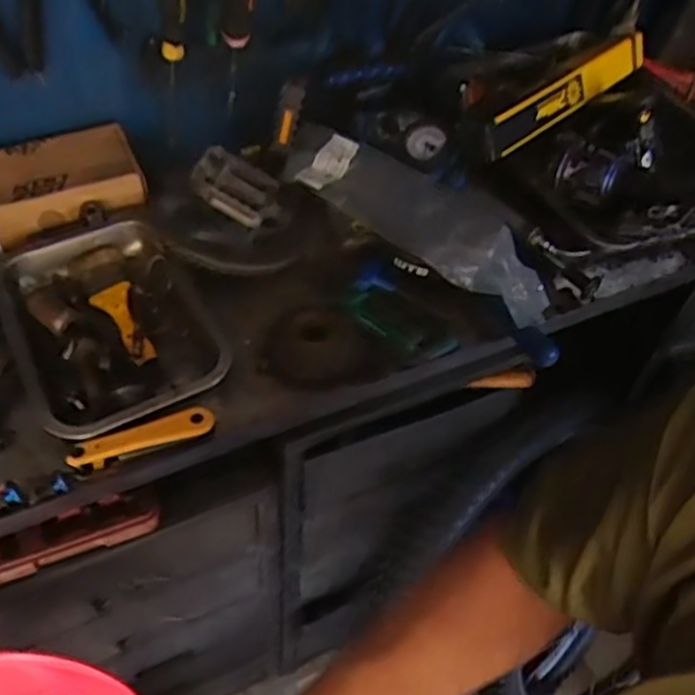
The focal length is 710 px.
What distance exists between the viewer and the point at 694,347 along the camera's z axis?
3.764ft

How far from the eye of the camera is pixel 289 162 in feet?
2.991

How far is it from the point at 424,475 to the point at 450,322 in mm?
307

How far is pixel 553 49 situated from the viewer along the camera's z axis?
1071 mm

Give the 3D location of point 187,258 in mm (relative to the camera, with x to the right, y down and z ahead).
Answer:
(-171, -95, 765)

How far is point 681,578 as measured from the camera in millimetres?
267

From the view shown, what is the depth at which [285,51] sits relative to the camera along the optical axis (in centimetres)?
82.0

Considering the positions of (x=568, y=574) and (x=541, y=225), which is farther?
(x=541, y=225)

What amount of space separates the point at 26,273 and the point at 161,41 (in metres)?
0.291

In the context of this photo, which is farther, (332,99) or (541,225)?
(332,99)

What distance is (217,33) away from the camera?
2.572ft

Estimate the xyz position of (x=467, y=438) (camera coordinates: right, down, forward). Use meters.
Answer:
(0.163, 0.124, 0.966)

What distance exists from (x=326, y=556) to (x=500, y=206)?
22.51 inches

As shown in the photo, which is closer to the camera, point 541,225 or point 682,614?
point 682,614

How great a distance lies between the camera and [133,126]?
2.791 ft

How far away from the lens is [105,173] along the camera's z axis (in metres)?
0.802

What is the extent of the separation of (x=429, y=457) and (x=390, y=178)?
38.0 centimetres

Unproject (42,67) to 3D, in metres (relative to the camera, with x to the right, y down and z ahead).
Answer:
(-0.321, -0.295, 0.763)

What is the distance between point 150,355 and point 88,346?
0.060 m

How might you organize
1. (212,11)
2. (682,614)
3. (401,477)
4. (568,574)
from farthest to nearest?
1. (401,477)
2. (212,11)
3. (568,574)
4. (682,614)

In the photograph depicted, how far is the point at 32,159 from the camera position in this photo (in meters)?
0.795

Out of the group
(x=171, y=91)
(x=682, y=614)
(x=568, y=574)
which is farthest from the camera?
(x=171, y=91)

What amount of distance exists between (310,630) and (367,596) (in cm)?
11.0
